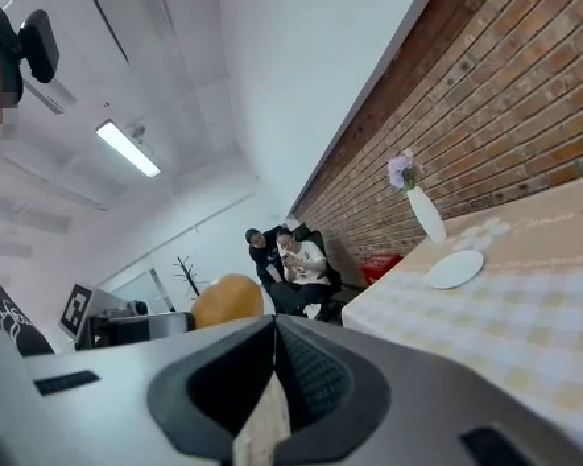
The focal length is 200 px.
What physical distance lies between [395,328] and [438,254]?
32.1 centimetres

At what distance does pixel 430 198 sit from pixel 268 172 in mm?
2264

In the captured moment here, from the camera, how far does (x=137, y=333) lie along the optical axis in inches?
5.59

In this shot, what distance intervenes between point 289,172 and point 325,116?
1.05 metres

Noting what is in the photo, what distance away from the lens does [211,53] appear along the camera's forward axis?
156.0 centimetres

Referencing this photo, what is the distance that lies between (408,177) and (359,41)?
1.930 ft

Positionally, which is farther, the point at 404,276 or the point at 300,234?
the point at 300,234

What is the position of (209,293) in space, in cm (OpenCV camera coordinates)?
(-7.5, 5.7, 17.2)

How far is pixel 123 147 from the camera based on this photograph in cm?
169.0

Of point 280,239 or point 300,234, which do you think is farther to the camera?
point 300,234

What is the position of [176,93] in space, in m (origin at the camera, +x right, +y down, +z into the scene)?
(-1.348, -1.652, 1.804)

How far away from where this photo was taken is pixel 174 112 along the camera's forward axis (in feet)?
6.78

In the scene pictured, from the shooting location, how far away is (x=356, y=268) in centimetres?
227.1

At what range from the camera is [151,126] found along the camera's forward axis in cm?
202.7

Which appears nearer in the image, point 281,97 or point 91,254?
point 281,97

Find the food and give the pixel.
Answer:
[227,300]

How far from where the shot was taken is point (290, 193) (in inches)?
97.08

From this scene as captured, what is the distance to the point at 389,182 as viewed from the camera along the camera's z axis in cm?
113.9
